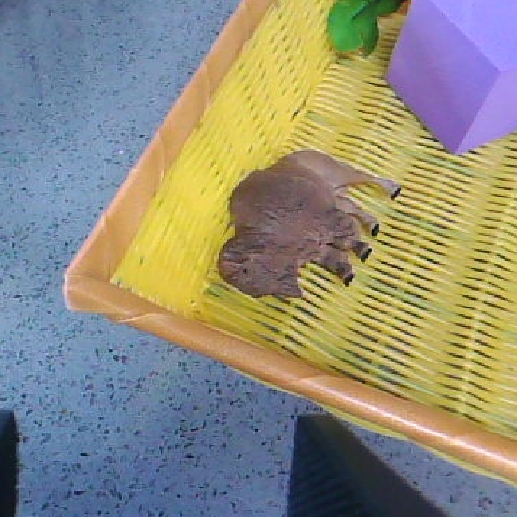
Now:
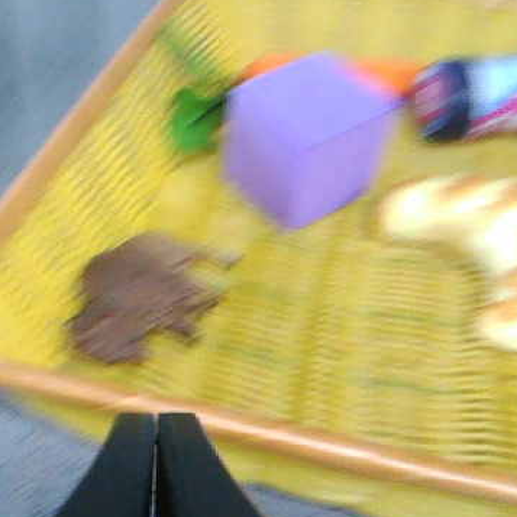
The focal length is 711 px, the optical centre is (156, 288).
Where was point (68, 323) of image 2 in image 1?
[221, 251]
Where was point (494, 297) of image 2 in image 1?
out of view
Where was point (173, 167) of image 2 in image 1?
[328, 64]
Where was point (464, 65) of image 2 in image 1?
out of view
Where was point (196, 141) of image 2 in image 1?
[357, 36]
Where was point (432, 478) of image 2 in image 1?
out of view
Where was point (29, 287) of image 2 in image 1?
[184, 214]
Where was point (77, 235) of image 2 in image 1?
[232, 152]
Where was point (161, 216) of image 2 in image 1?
[314, 122]
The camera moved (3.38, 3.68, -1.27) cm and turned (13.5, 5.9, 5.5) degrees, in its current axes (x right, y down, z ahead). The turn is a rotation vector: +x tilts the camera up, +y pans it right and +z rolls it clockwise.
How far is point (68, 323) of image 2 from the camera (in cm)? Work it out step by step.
Same point in image 1: (221, 251)
Lens distortion: small
With the camera's turn undone = (221, 251) rotated by (-13.5, -5.9, -5.5) degrees = (152, 417)
Parallax in y = 417 - 323 = 94 px
Pixels from centre = 417 - 288 = 129 px
Depth = (focal length · move down - pixels from centre · move ahead) / parallax = (711 · 3.68 - 129 · (-1.27)) / 94 = (2616.48 - (-163.83)) / 94 = 2780.31 / 94 = 29.6 cm
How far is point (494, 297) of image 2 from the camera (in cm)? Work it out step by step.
Same point in image 1: out of view, so can't triangulate
Depth by eye ≈ 31.9 cm
